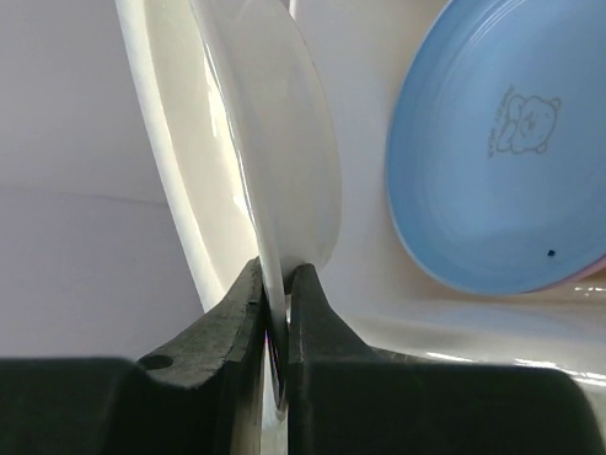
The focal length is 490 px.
- quick check: the spot at pixel (523, 122) or the spot at pixel (59, 181) closer to cam?
- The spot at pixel (523, 122) is in front.
- depth of the blue plate at pixel (523, 154)
- Maybe 26.2 centimeters.
- What's the depth of the spot at pixel (89, 324) in this frame?
- The depth is 91.6 centimeters.
- depth check: the spot at pixel (301, 70) beyond the spot at pixel (534, 41)?
- No
- What's the depth to the spot at pixel (12, 153)?
- I'd estimate 76.9 centimeters.
- Estimate the real-world distance between the spot at pixel (89, 324) and the blue plate at pixel (523, 154).
- approx 86.9 centimeters
- Is the camera more than 20 centimeters away from the spot at pixel (389, 309)?
- Yes
- Compute the norm of the vector from the spot at pixel (389, 309) to the spot at pixel (523, 122).
- 13.4 centimeters
